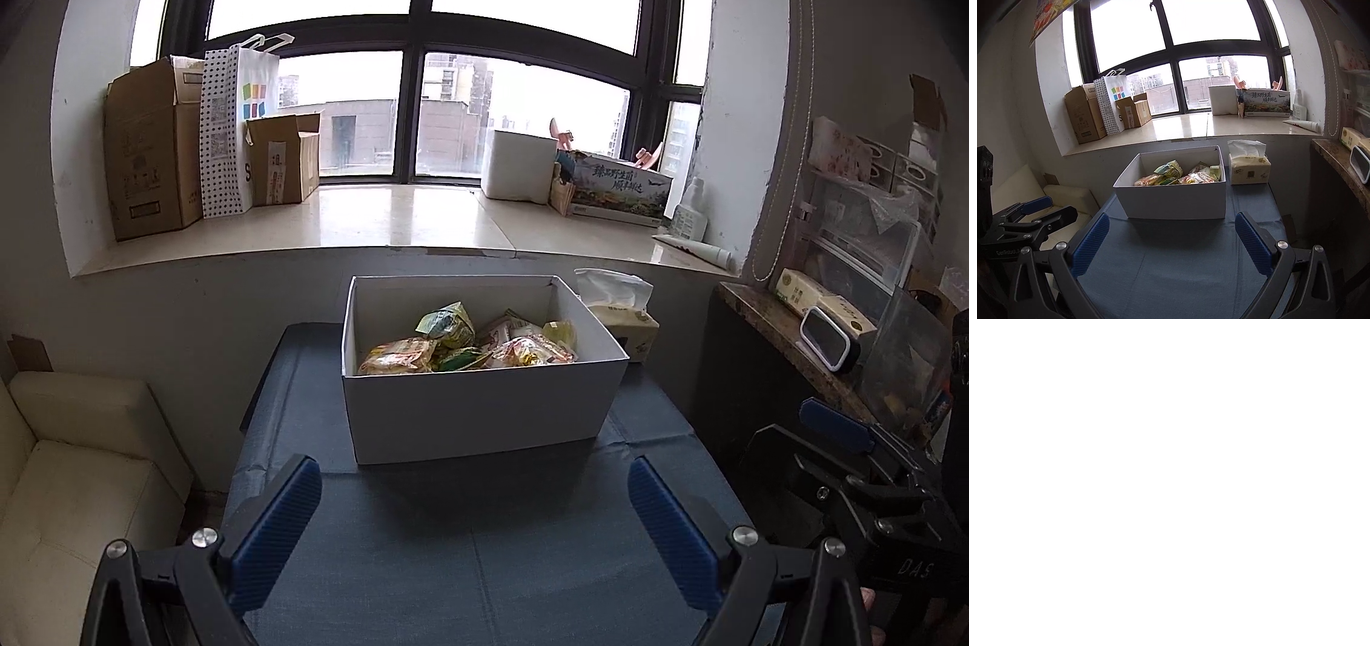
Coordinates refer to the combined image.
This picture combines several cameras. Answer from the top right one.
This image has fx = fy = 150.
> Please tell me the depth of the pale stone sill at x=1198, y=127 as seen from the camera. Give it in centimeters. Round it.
67 centimeters
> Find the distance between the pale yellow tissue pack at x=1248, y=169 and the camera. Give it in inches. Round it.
17 inches
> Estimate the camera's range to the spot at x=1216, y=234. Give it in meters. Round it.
0.33 meters
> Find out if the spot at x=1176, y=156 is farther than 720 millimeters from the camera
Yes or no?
No
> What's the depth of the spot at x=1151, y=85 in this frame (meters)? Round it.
1.03 meters
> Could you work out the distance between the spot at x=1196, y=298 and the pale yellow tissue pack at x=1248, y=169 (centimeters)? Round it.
38 centimeters
